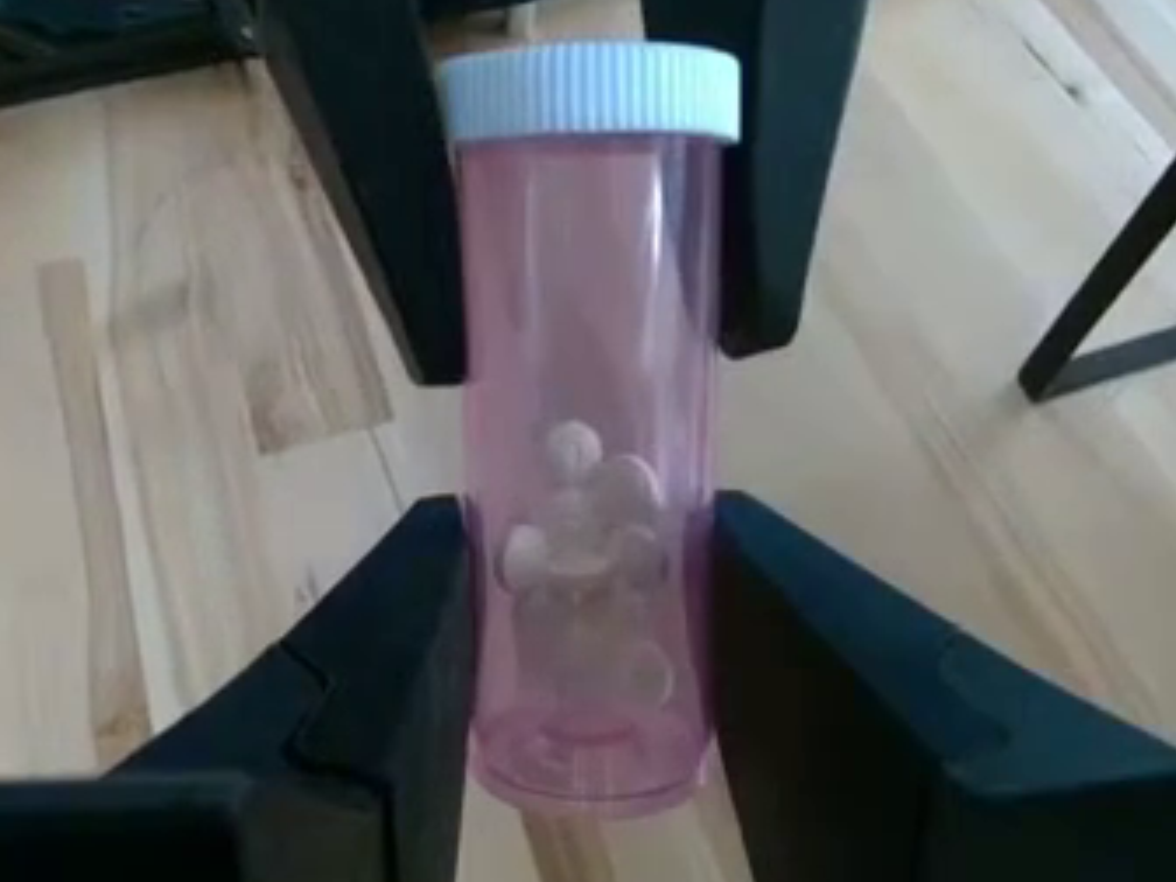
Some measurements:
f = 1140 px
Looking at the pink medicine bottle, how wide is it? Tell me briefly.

0.8 inches or so.

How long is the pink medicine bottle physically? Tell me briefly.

2.5 inches, roughly.

